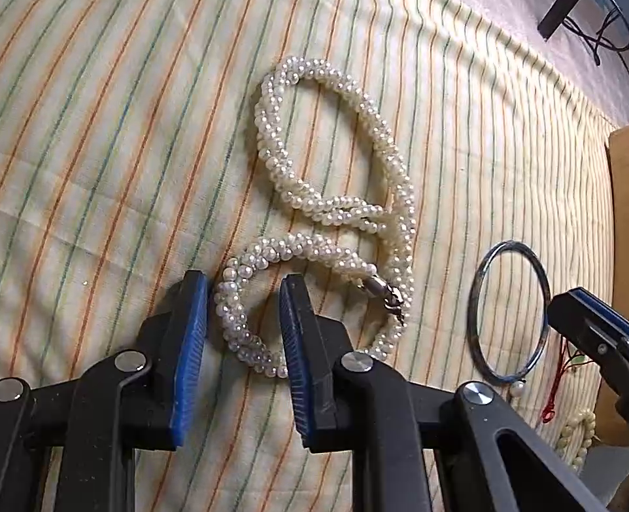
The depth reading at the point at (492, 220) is 183 mm.
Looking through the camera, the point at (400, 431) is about 67 mm away.
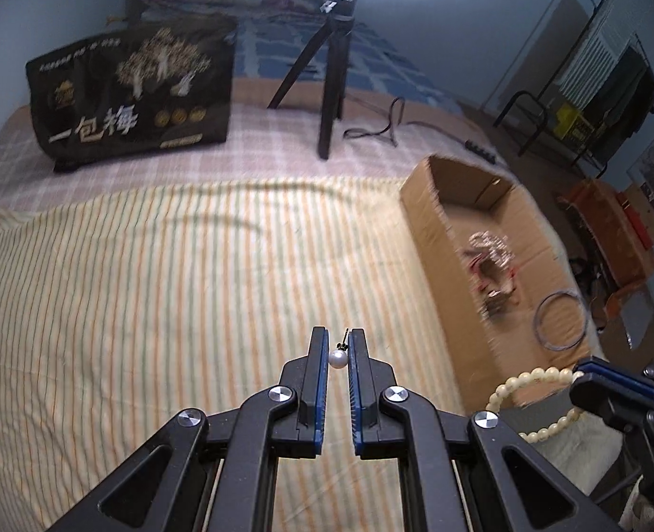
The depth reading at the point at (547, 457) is 200 mm.
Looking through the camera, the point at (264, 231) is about 255 mm away.
